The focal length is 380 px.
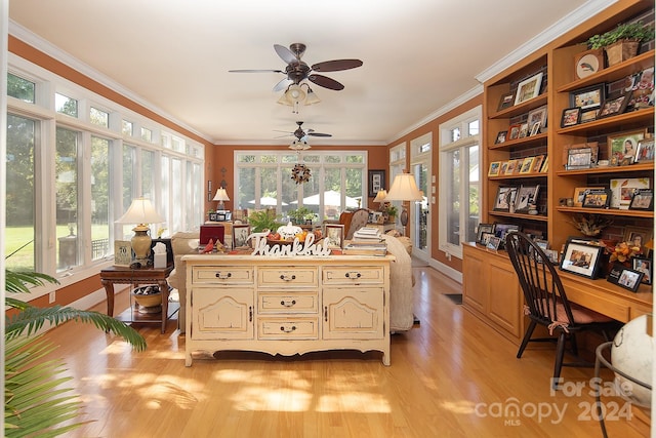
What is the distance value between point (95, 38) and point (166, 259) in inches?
87.4

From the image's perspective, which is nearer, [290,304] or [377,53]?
[290,304]

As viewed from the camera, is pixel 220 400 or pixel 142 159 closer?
pixel 220 400

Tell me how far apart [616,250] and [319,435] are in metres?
2.27

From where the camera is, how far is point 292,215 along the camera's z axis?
25.9 ft

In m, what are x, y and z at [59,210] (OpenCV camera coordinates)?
(-3.02, -0.09, 4.31)

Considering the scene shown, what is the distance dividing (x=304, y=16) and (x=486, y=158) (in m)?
2.58

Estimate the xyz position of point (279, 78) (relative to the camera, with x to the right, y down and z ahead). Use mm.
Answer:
(-617, -1780, 4848)

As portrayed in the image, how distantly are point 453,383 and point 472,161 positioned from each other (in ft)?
13.1

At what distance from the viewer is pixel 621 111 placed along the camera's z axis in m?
2.71

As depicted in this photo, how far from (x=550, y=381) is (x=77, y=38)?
5046mm

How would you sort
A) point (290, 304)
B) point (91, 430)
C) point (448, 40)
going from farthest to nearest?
1. point (448, 40)
2. point (290, 304)
3. point (91, 430)

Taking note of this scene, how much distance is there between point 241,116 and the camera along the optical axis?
728 cm

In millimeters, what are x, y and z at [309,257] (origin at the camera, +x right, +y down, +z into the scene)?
(-145, 299, 2932)

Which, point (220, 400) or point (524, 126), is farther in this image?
point (524, 126)

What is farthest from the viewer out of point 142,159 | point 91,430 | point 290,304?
point 142,159

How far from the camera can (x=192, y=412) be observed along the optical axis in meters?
2.36

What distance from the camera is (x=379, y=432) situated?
85.1 inches

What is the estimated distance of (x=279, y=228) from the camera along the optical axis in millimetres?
3352

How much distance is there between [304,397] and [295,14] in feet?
9.67

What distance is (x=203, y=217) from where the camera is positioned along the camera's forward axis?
988cm

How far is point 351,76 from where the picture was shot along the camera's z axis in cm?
481

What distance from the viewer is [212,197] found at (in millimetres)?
10320
